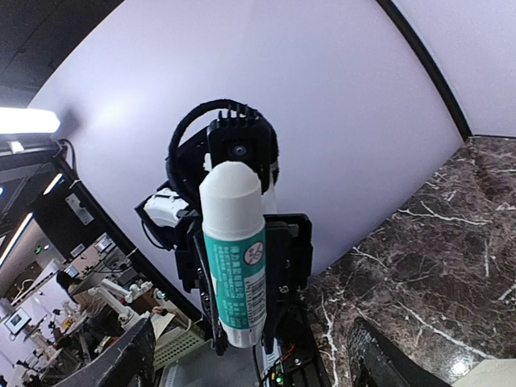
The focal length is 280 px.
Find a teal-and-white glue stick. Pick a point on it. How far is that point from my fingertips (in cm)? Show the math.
Where the fingertips would meet: at (251, 334), depth ≈ 9.4 cm
Teal-and-white glue stick: at (234, 222), depth ≈ 9.6 cm
Forward = object depth - fingertip depth = 9.6 - 9.4 = 0.2 cm
Right of the fingertips ≈ -0.6 cm
Down from the fingertips ≈ -4.2 cm
Straight-line distance = sqrt(forward^2 + right^2 + down^2) = sqrt(0.2^2 + (-0.6)^2 + (-4.2)^2) = 4.2 cm
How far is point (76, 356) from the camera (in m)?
2.405
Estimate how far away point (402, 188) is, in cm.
71.6
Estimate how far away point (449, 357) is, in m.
0.275
